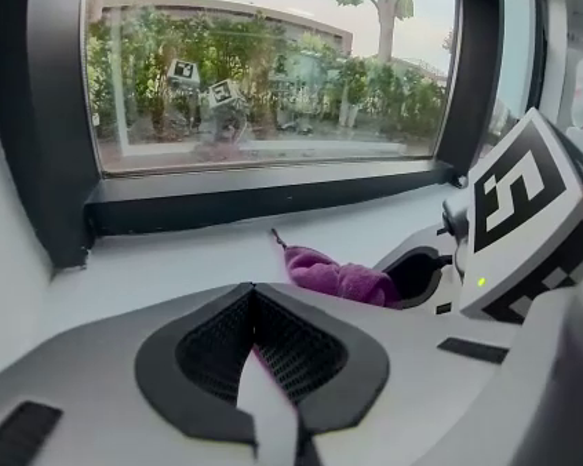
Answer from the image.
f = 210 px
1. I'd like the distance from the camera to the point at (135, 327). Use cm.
6.2 cm
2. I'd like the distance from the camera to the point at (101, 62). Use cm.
14.0 cm
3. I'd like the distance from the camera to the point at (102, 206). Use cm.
18.1 cm
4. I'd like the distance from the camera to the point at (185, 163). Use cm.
28.6 cm
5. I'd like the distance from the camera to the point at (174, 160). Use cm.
27.5 cm
